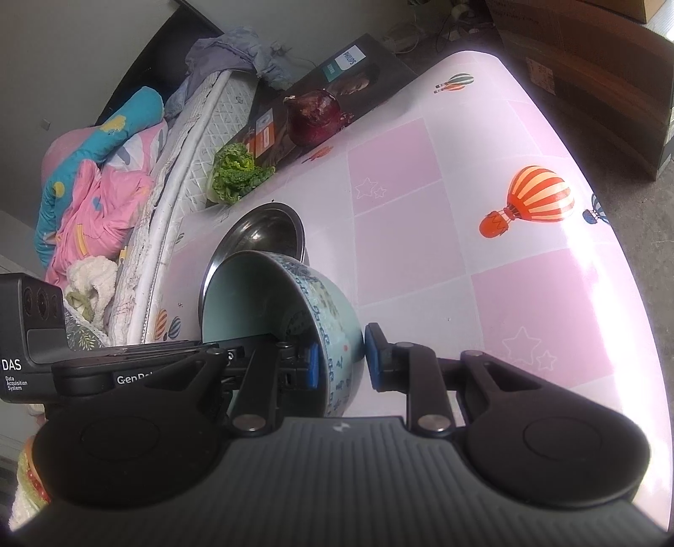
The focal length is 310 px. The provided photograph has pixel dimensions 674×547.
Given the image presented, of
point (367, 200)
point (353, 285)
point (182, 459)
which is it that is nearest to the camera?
point (182, 459)

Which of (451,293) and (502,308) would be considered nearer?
(502,308)

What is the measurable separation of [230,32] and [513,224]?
5.159 ft

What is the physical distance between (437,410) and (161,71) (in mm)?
2017

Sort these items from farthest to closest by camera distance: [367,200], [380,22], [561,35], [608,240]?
[380,22], [561,35], [367,200], [608,240]

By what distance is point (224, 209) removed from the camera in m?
0.558

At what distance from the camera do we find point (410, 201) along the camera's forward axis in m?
0.286

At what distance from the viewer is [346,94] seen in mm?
545

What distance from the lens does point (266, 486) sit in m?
0.039

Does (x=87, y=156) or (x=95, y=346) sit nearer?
(x=95, y=346)

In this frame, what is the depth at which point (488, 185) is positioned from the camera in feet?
0.797

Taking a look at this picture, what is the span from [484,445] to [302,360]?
0.216 ft

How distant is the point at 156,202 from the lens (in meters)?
0.735

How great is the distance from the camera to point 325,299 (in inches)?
4.93

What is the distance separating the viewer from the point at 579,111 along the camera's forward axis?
604 mm

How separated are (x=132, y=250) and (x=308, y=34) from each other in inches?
56.51

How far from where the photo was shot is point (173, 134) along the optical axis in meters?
0.984

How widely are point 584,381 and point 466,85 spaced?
13.01 inches

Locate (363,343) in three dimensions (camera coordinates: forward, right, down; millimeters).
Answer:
(134, 10, 38)

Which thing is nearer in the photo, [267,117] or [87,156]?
[267,117]

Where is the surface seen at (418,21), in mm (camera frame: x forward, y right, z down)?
(1152, 364, -1116)

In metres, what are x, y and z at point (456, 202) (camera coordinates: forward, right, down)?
(0.255, 0.099, -0.047)

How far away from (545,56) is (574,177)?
65.8cm
